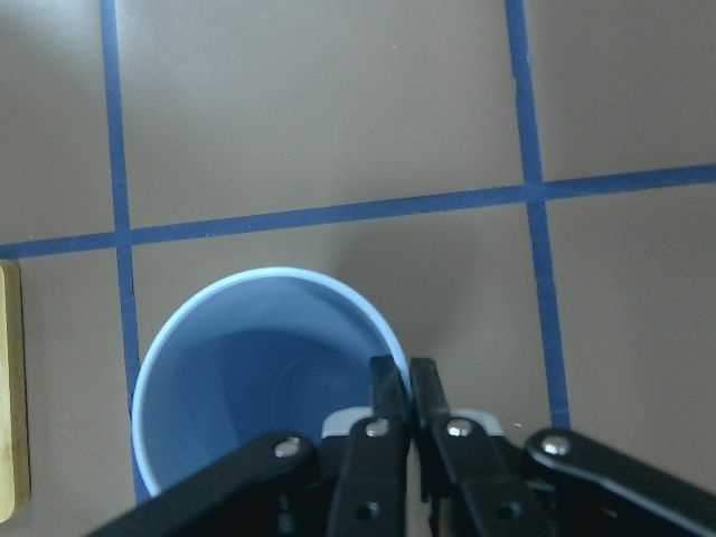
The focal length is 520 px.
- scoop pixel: Not in frame.
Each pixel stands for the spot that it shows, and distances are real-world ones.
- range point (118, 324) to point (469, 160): 8.3 in.
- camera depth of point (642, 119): 10.2 in.
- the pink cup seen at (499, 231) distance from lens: Not in the image.
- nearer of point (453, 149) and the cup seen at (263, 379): The cup seen at (263, 379).
